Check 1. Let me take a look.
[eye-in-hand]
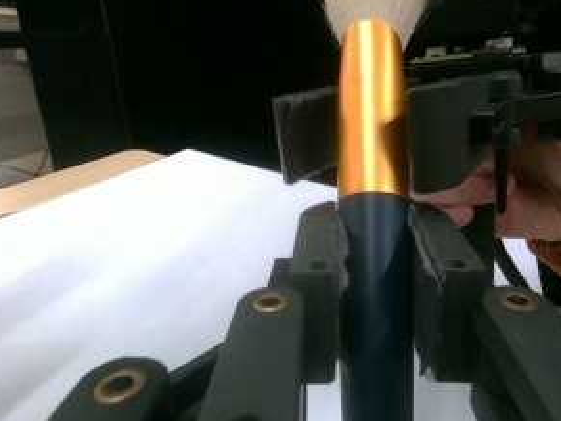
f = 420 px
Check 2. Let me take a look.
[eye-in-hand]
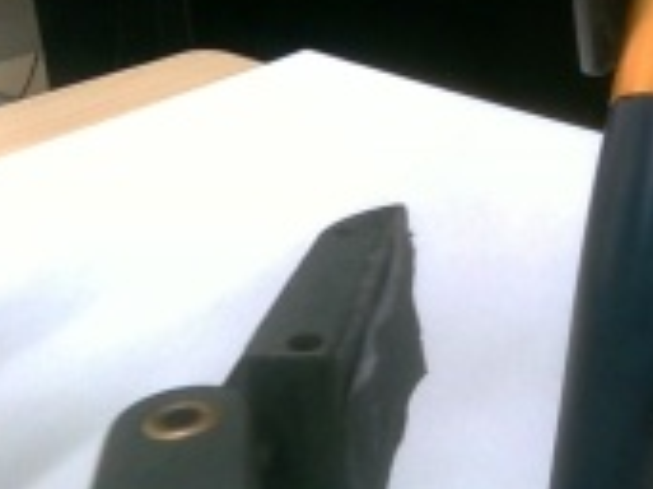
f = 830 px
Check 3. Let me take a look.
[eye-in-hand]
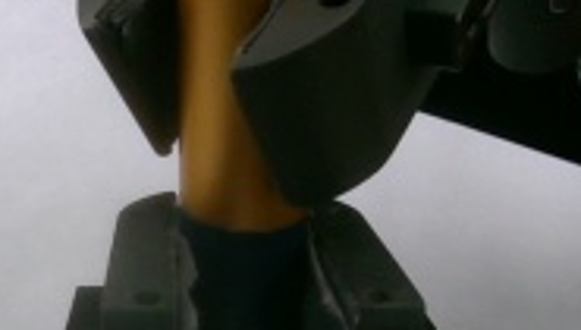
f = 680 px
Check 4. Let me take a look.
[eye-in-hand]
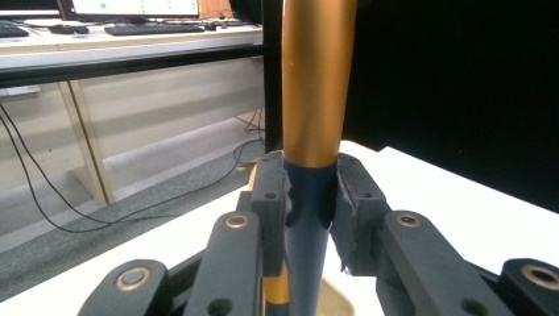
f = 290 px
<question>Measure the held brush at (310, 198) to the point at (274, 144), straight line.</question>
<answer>~141.4cm</answer>
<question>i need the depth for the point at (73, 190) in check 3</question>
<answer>~33.2cm</answer>
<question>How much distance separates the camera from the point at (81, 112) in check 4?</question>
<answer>~112.2cm</answer>
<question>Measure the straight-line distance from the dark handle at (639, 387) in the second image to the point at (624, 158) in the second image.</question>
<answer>~3.0cm</answer>
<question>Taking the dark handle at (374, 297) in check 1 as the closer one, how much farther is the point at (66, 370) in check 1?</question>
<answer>~18.9cm</answer>
